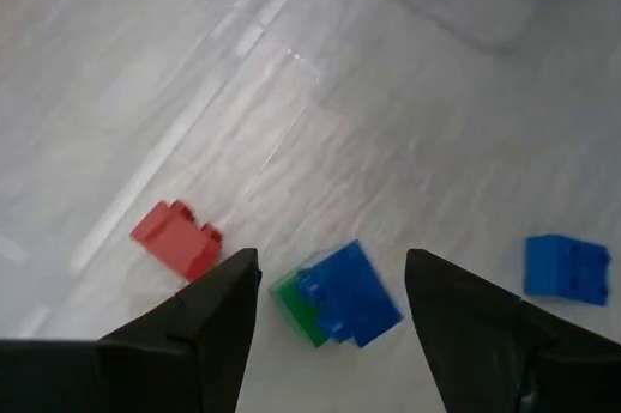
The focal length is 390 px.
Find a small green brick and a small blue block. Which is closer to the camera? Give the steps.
Small green brick: at (299, 310), depth ~ 15.8 cm
Small blue block: at (567, 261), depth ~ 19.7 cm
Compare the depths: 15.8 < 19.7
Closer to the camera: small green brick
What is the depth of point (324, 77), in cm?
21.9
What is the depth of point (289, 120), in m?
0.211
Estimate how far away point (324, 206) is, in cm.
20.5
